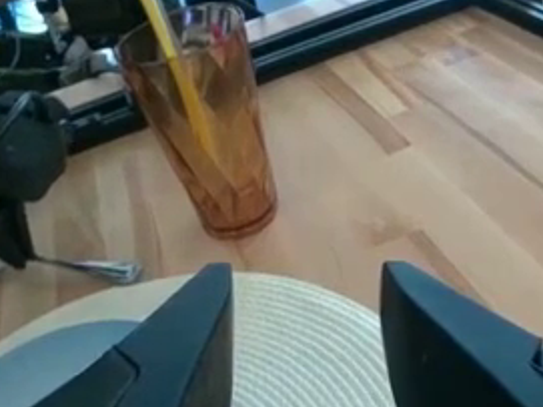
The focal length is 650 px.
Question: What distance separates the spot at (523, 277) from the camera? In inches, please. Answer in JSON.
Answer: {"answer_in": 15.7}

Question: Give the depth of the spot at (141, 317) relative to the camera. In inches, please. Answer in JSON.
Answer: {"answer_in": 17.7}

Question: Calculate the distance from the spot at (399, 97) to the spot at (523, 277). In inches, please. Answer in JSON.
Answer: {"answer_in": 9.8}

Question: what is distance of the spot at (493, 149) to the camera
In inches, please. Answer in JSON.
Answer: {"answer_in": 19.9}

Question: How far away from the viewer does the spot at (399, 97) sit? In inches, please. Answer in JSON.
Answer: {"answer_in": 23.7}

Question: I'm trying to tell which is farther from the camera, the spot at (309, 289) or the spot at (141, 237). Answer in JSON.
Answer: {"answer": "spot at (141, 237)"}

Question: Estimate, in the real 3D scene, the distance from the spot at (189, 255) to the spot at (493, 149). In inches, please. Answer in JSON.
Answer: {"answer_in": 9.7}

